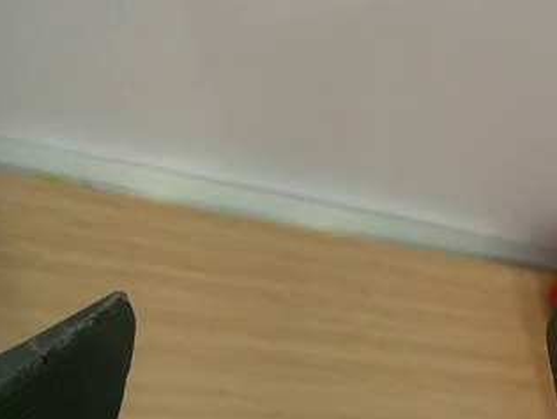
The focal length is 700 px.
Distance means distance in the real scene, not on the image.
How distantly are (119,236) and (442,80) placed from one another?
26.9 centimetres

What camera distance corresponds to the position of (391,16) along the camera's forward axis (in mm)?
446

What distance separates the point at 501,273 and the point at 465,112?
0.657 feet

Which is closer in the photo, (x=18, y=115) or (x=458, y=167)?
(x=18, y=115)

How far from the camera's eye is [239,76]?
0.50 metres

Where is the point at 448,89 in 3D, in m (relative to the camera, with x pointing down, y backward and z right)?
(-0.089, -0.503, 0.125)

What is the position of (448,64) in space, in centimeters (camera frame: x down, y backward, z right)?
(-10.2, -48.1, 12.0)

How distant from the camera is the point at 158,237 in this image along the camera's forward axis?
1.821ft

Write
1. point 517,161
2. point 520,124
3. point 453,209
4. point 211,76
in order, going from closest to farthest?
point 211,76 < point 520,124 < point 517,161 < point 453,209

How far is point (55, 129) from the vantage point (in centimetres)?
55.7

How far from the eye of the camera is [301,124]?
0.55 m

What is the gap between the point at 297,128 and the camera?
1.805 feet

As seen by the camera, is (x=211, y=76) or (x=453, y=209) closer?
(x=211, y=76)

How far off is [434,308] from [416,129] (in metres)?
0.17

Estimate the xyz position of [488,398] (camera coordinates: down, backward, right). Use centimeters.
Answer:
(16.4, -58.0, 18.1)

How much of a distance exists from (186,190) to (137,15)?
0.561 ft

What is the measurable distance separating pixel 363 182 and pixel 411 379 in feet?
0.57

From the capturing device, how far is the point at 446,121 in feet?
1.76

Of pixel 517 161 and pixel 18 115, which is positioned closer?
pixel 18 115

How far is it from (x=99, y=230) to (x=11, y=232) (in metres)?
0.06

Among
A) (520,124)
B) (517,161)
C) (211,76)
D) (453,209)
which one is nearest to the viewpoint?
(211,76)

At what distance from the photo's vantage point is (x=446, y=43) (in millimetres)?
464

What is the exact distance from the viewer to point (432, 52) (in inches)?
18.56
